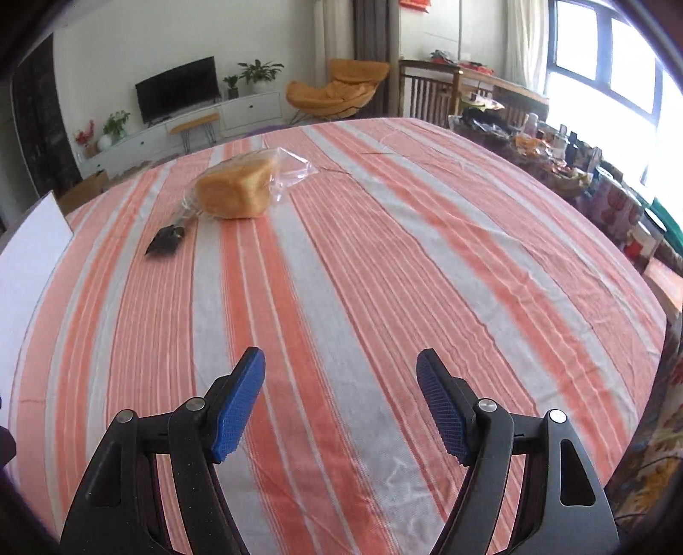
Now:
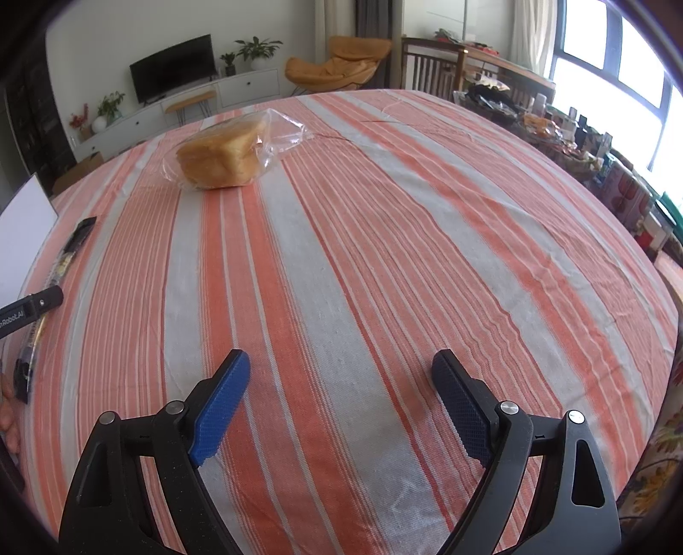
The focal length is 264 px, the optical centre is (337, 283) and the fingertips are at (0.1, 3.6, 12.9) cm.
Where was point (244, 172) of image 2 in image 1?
[257, 205]
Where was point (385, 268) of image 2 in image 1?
[379, 290]
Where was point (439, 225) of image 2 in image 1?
[427, 252]
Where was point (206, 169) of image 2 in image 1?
[223, 201]
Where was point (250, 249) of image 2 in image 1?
[266, 274]
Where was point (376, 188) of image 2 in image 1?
[373, 220]
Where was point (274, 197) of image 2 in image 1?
[285, 229]
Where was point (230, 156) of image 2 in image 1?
[245, 190]
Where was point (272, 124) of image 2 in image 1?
[281, 161]
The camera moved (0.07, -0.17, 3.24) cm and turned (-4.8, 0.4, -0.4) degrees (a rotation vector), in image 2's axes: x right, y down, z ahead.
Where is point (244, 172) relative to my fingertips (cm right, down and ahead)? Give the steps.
Same point in image 1: (257, 205)
Lens distortion: too large to triangulate
Depth: about 20.3 cm
Right of the camera: about -8.0 cm
Down from the camera: about -9.5 cm
Offset = (right, down, depth) - fingertips = (-8.0, -9.5, 20.3) - (0.1, 3.6, 12.9) = (-8.1, -13.1, 7.4) cm
Between the fingers? no
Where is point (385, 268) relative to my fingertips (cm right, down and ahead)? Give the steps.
Same point in image 1: (379, 290)
Lens distortion: small
Corrected for the turn = (379, 290) rotated by (4.8, -0.4, 0.4) degrees = (377, 268)
Parallax in x = 377 - 385 = -8 px, too small to triangulate
Depth: about 15.1 cm
Right of the camera = (x - centre x) * depth / focal length = (385 - 337) * 15.1 / 264 = 2.7 cm
Down from the camera = (y - centre y) * depth / focal length = (268 - 283) * 15.1 / 264 = -0.9 cm
Offset = (right, down, depth) - fingertips = (2.7, -0.9, 15.1) - (0.1, 3.6, 12.9) = (2.6, -4.5, 2.2) cm
Between the fingers? no
